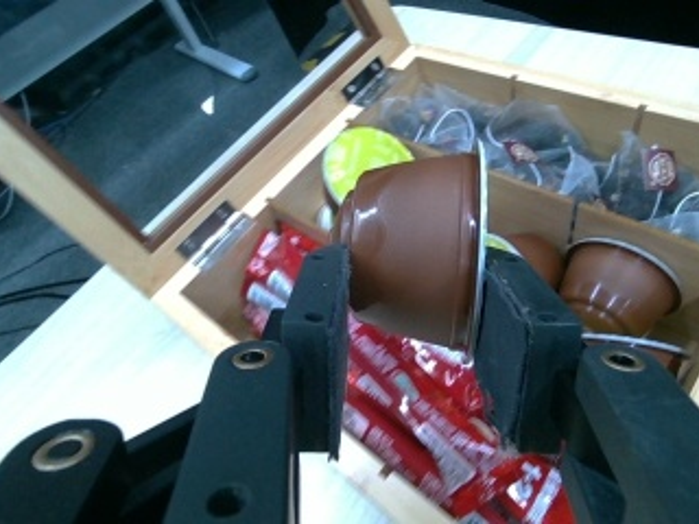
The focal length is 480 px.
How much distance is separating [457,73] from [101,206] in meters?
0.21

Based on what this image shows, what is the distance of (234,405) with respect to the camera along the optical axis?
2.39 inches

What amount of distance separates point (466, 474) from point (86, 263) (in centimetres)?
147.3

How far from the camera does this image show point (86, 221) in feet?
0.75

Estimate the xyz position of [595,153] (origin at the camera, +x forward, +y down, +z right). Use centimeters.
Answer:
(25.7, -6.0, 13.7)

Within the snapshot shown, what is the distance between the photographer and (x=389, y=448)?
0.571 feet

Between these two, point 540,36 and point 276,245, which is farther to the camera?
point 540,36

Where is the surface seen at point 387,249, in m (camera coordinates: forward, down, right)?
(0.104, -0.003, 0.008)

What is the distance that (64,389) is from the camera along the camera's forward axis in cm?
32.4

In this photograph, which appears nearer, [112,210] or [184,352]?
[112,210]

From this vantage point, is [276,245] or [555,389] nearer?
[555,389]

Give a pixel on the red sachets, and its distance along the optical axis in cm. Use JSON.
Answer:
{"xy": [422, 402], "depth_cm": 16.9}

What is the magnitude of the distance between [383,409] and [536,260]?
108mm

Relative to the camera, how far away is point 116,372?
0.32 meters

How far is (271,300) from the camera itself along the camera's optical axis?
0.801 ft

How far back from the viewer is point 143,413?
0.30 metres

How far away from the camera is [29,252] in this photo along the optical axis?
149.7cm

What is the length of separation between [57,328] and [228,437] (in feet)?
1.20

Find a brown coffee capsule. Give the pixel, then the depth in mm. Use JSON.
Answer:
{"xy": [411, 247], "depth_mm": 100}
